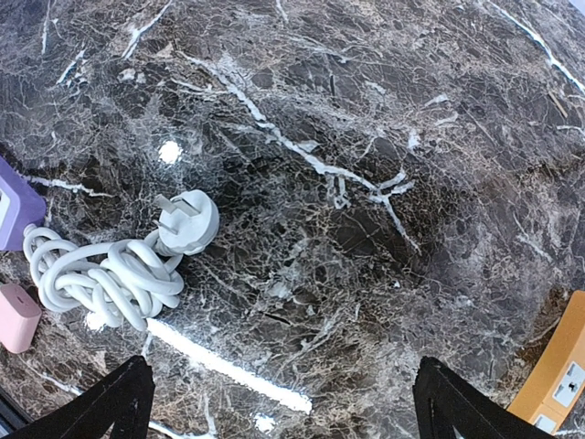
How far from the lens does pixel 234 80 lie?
20.8 centimetres

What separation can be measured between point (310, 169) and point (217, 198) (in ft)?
0.21

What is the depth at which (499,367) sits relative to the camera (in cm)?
19.0

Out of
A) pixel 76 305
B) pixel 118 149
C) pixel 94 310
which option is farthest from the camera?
pixel 118 149

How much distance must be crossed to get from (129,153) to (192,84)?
68mm

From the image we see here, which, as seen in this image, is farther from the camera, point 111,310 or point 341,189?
point 341,189

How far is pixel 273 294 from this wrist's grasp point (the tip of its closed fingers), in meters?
0.10

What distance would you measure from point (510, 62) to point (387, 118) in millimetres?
149

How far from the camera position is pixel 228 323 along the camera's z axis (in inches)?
7.78

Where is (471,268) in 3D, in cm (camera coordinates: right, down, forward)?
(13.5, 3.5, 19.6)

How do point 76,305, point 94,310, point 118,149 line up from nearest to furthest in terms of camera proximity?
point 94,310
point 76,305
point 118,149

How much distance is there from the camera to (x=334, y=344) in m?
0.20

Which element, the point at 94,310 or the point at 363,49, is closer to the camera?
the point at 94,310

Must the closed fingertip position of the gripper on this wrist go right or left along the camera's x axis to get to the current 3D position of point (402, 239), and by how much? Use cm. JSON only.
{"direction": "right", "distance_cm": 7.9}

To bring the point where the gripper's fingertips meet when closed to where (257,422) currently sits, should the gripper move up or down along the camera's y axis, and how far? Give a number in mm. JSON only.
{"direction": "down", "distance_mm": 93}

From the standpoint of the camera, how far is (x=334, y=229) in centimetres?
20.0

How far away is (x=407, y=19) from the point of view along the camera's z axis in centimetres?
20.9

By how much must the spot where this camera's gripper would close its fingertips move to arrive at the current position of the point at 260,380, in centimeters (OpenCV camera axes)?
(-1.7, 5.7, 10.1)

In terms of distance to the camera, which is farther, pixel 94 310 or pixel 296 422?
pixel 296 422

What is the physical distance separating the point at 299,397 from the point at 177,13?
0.31 m

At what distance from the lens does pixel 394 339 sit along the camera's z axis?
194 millimetres

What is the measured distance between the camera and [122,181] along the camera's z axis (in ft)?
0.67

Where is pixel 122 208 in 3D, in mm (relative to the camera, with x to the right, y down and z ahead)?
(-116, -9, 204)

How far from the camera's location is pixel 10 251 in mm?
204

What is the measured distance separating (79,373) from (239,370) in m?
0.14

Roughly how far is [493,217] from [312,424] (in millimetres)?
201

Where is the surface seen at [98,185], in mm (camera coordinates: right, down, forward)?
(-139, -26, 206)
